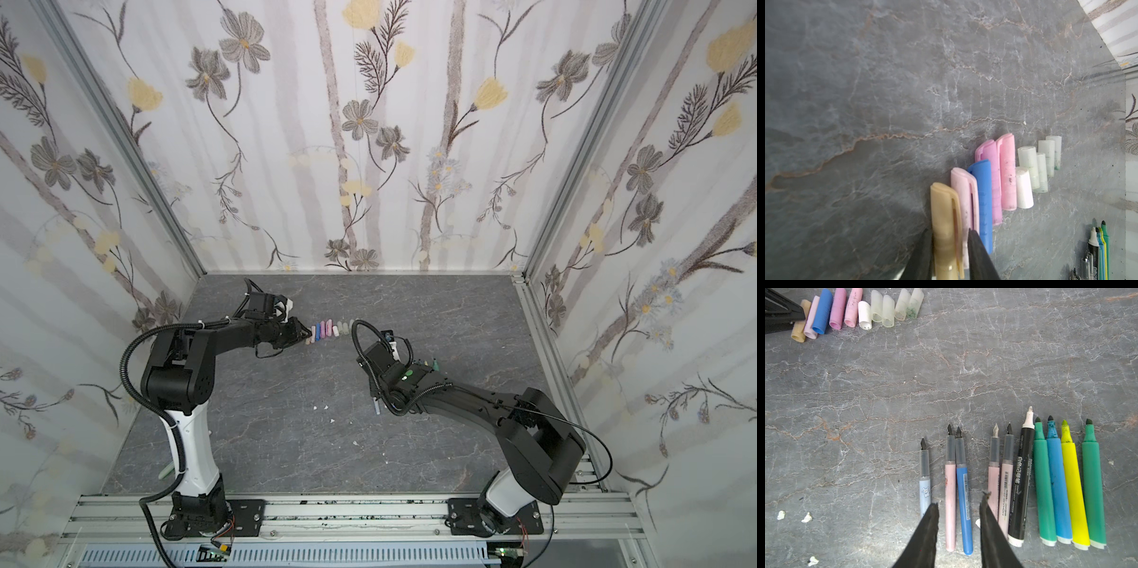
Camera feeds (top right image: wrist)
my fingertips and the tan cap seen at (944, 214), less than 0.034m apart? yes
